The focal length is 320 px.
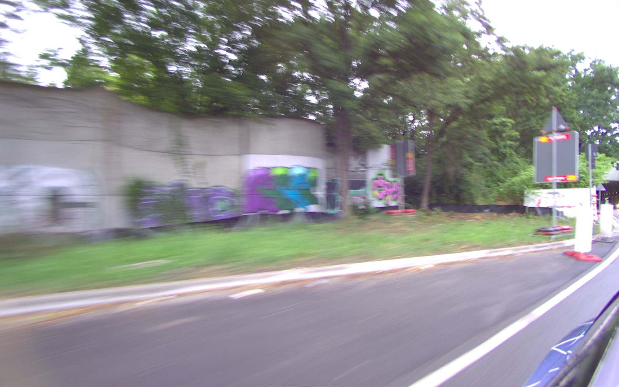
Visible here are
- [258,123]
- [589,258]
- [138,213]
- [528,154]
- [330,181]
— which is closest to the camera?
[589,258]

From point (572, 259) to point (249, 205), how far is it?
9.76m

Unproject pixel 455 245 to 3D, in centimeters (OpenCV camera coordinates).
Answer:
(352, 125, 752)

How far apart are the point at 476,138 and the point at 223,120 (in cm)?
1335

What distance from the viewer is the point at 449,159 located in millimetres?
19947

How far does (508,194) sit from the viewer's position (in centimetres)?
2205

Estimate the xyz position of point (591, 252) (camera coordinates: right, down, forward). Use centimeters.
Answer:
(759, 159, 849)

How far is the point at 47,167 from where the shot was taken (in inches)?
358

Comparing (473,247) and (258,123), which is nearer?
(473,247)

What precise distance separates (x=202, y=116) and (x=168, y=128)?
4.51 ft

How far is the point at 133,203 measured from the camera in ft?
34.7

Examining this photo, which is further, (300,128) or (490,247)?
(300,128)

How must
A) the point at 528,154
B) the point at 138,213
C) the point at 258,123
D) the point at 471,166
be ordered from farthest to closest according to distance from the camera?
the point at 528,154, the point at 471,166, the point at 258,123, the point at 138,213

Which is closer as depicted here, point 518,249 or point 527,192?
point 518,249

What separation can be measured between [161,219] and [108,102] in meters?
4.18

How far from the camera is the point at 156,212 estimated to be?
11441 mm

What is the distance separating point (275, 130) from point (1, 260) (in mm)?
8849

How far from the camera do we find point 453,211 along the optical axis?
63.8ft

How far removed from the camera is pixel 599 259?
7461 mm

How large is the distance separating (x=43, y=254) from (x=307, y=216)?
886cm

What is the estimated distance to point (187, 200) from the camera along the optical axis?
12.2 m

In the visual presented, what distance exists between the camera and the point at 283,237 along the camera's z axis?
26.9 ft

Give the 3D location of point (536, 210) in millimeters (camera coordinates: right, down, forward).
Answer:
(14349, 1203, 19874)
